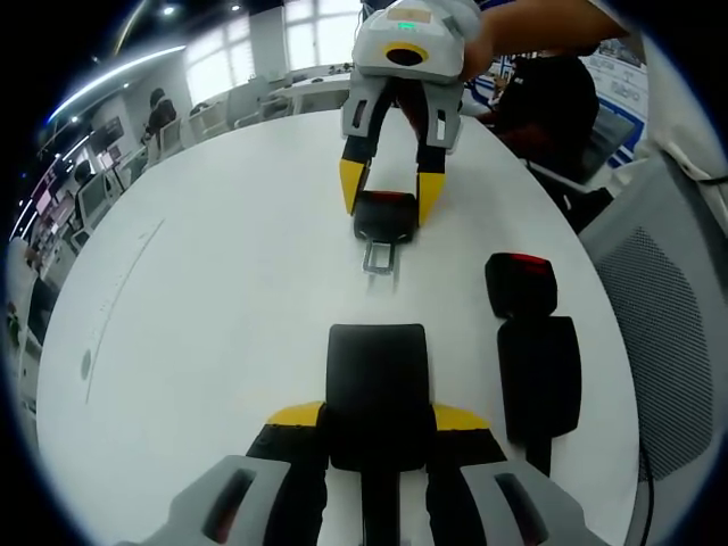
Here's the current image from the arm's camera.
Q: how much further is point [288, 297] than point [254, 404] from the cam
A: 44 mm
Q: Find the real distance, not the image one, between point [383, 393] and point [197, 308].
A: 169 mm
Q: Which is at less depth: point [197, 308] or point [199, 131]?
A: point [197, 308]
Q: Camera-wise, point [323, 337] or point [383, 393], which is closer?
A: point [383, 393]
